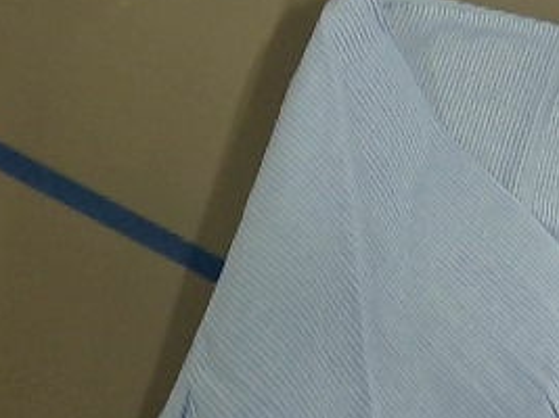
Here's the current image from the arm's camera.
Input: Not the pixel distance, the real one: how far is the point at (74, 414) from the point at (32, 187) in centimeters? Number only.
Output: 8.8
Input: So how far is the point at (367, 170) from the point at (72, 285) in centimeters? Number only.
Output: 13.2
Input: Could you check if the point at (522, 350) is closer to the camera than 80 centimetres? True or false?
Output: True
Input: Please report the distance between the lens and the point at (32, 187). Report lengths in centimeters. Number only.
Output: 38.7
Input: From the camera, how far is the point at (74, 414) in centimeters? Number only.
Output: 37.9
Input: Tell me if the point at (76, 316) is beyond 90 centimetres from the camera. True or false?
Output: False
